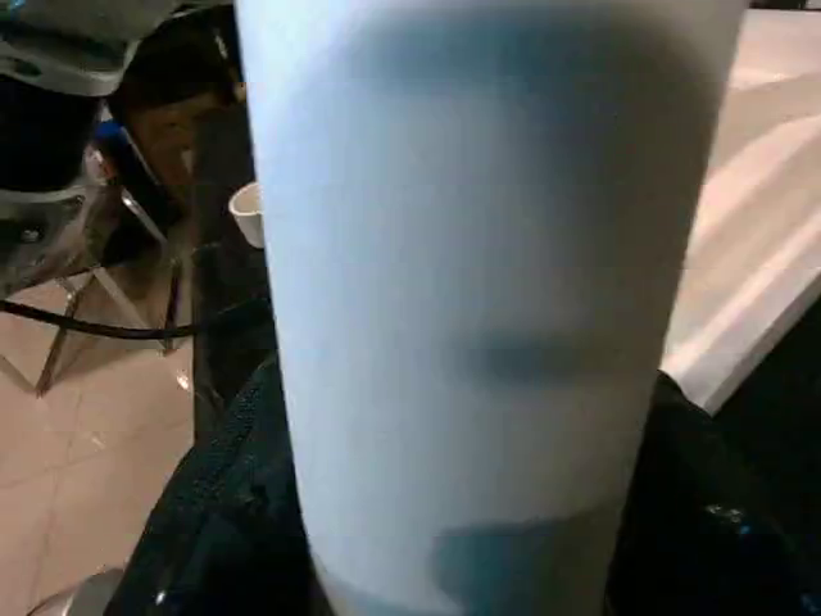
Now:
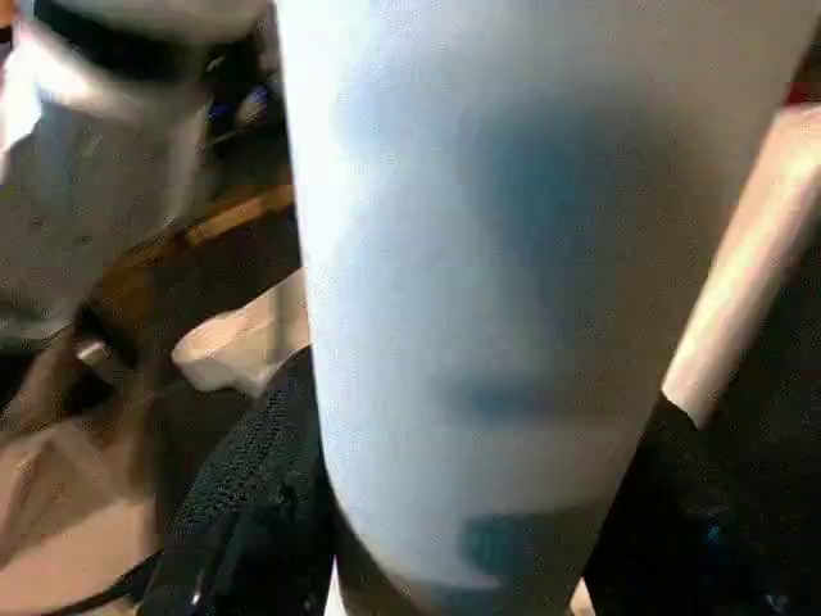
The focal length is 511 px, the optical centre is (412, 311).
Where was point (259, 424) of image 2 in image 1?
on the gripper
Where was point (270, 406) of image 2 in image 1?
on the gripper
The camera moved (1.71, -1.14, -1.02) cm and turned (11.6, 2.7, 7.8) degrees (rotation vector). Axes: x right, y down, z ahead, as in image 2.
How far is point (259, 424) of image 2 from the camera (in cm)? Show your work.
Same point in image 1: it moves with the camera, so can't triangulate
Depth ≈ 7.4 cm
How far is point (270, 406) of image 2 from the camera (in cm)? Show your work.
Same point in image 1: it moves with the camera, so can't triangulate
Depth ≈ 7.7 cm
